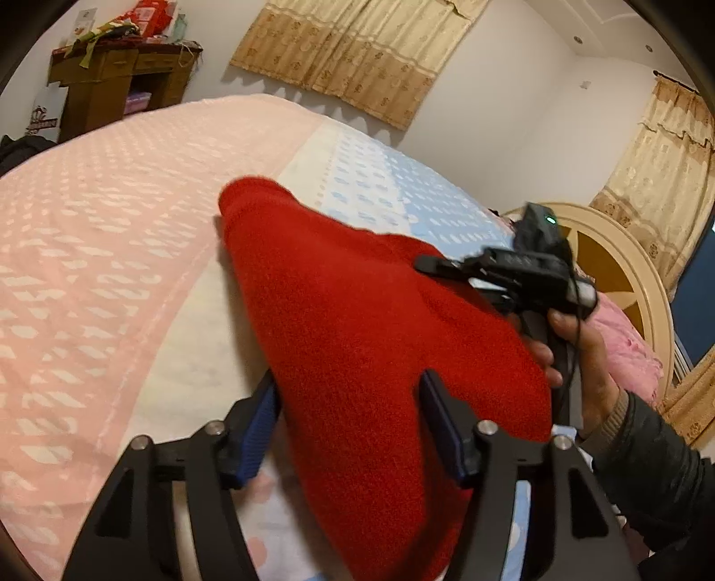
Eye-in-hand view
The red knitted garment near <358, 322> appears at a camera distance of 116mm.
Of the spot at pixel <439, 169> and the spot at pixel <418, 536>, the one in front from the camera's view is the spot at pixel <418, 536>.
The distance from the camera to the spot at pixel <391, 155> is 871mm.
